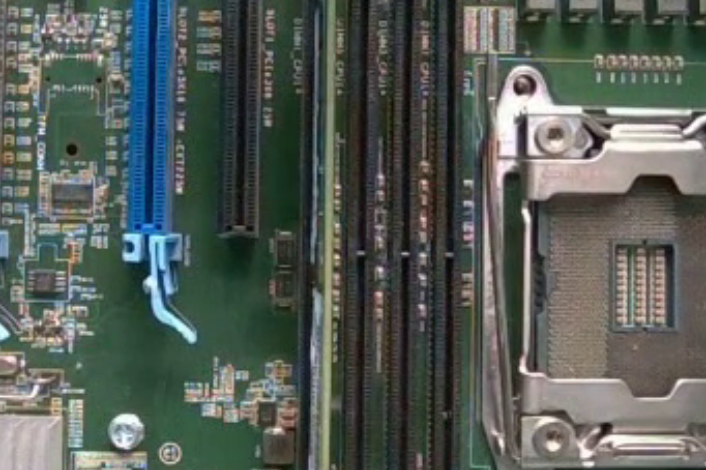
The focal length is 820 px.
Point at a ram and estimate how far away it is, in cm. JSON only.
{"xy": [326, 179], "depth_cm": 18.5}
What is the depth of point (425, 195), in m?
0.193
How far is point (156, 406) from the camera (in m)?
0.192
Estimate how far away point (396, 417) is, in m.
0.190
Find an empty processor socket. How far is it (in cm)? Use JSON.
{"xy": [649, 280], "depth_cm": 19.3}
